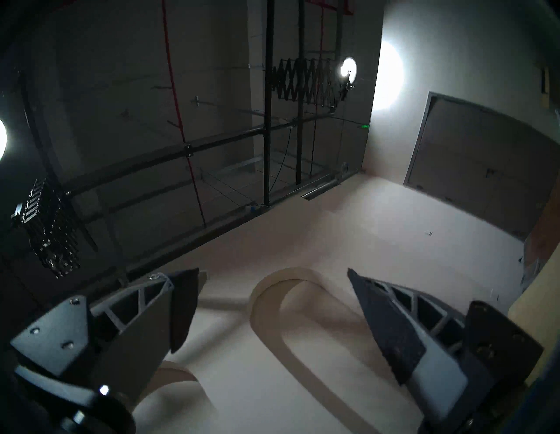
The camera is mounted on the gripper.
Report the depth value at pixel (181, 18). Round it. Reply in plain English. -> The camera is 207 centimetres from pixel (181, 18).
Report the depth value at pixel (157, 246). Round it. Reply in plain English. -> I'd say 342 centimetres.
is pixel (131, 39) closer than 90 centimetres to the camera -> No
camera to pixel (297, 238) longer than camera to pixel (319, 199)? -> No
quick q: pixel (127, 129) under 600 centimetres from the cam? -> Yes
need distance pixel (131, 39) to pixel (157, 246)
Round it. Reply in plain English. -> Straight line: 294 centimetres.
